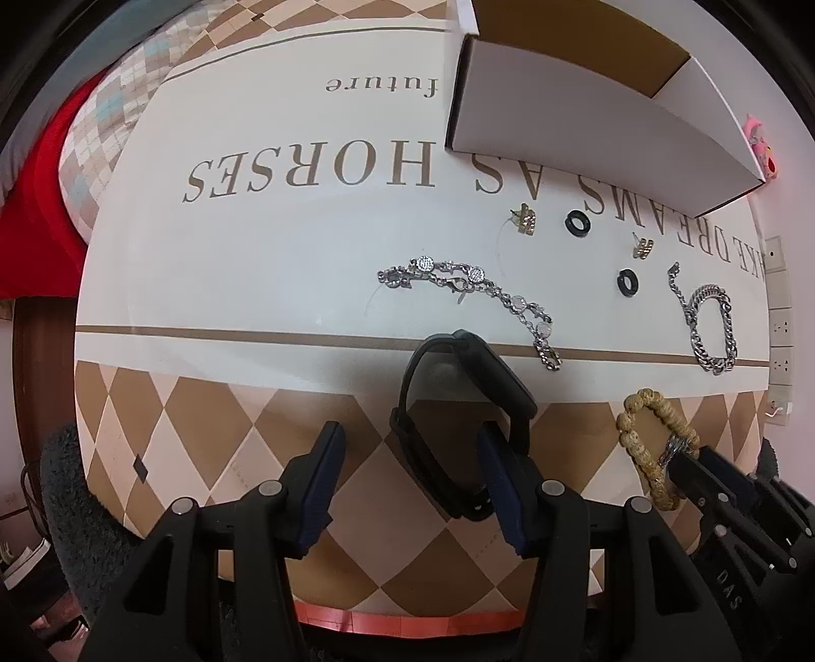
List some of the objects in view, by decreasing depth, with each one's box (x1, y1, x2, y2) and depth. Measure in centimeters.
- gold earring: [632, 233, 654, 260]; 13.1 cm
- gold earring: [510, 203, 536, 236]; 13.1 cm
- silver charm bracelet: [377, 256, 562, 371]; 13.0 cm
- black ring: [617, 269, 639, 297]; 12.9 cm
- beige beaded bracelet: [616, 389, 700, 510]; 12.7 cm
- black smart band: [390, 329, 537, 521]; 10.0 cm

